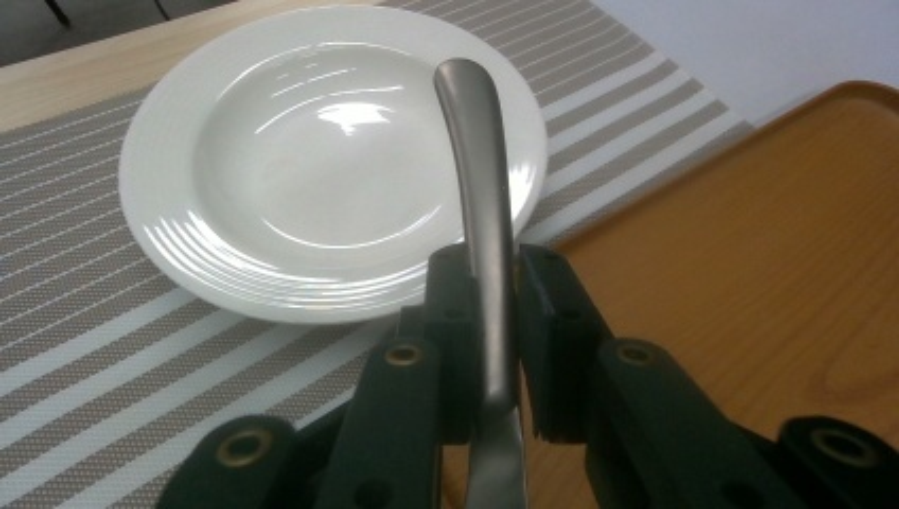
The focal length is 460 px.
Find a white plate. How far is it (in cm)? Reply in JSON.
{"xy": [289, 185], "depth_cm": 25.1}
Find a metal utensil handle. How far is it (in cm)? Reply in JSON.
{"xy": [463, 81], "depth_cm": 11.2}
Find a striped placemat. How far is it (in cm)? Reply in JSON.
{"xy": [136, 365], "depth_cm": 20.4}
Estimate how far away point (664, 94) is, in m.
0.31
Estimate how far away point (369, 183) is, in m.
0.26
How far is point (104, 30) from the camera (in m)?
1.24
